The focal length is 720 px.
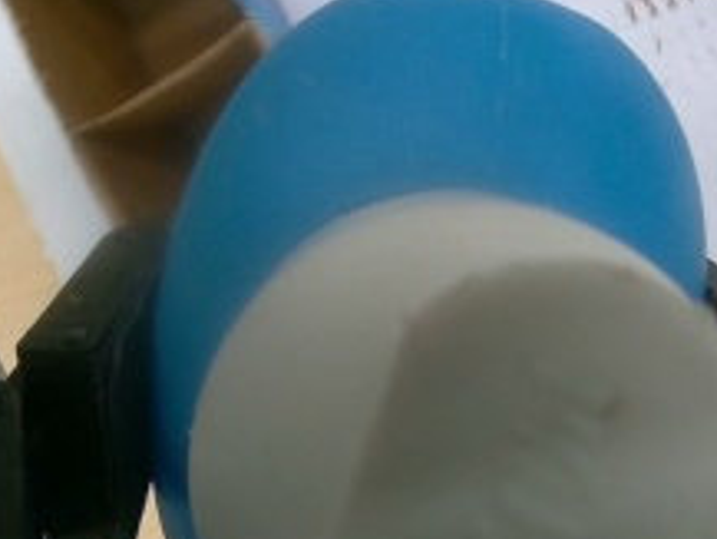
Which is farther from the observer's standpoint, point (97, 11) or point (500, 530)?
point (97, 11)

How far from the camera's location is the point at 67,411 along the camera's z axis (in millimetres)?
71

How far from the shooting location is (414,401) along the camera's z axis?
2.23 inches

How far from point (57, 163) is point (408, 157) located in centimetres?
47.9

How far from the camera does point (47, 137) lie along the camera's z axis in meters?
0.488

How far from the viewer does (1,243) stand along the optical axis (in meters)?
0.519

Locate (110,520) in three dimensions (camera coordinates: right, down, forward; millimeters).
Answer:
(-26, 26, 75)

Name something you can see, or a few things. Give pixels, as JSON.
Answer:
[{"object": "bottle", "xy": [470, 153]}]

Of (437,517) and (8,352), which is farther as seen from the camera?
(8,352)

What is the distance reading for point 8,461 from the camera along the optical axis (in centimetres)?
6.1

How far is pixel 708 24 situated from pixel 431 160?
440mm

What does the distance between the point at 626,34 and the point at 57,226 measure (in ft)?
1.316

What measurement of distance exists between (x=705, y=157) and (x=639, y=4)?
10.2cm

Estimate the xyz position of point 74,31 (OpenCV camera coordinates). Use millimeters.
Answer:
(-151, -126, 364)

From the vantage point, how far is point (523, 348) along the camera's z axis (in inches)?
2.26

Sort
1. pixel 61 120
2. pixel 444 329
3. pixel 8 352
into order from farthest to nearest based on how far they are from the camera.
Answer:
pixel 8 352 > pixel 61 120 > pixel 444 329

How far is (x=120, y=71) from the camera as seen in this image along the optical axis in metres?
0.411

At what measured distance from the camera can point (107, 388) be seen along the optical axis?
7.2 cm
